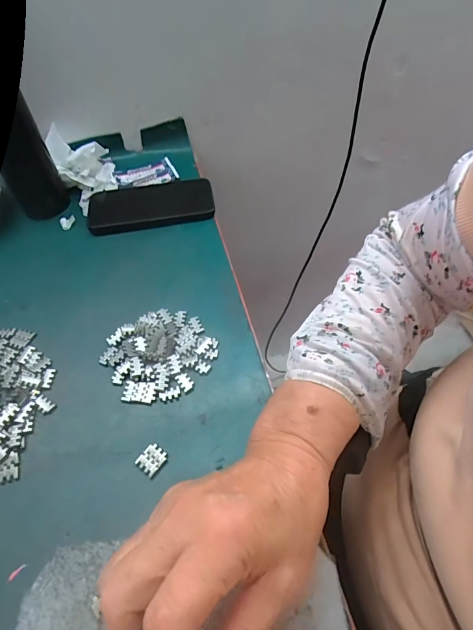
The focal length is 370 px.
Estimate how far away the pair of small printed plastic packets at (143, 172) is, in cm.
55.2
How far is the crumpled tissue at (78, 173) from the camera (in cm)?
53.0
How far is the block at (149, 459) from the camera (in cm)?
30.6
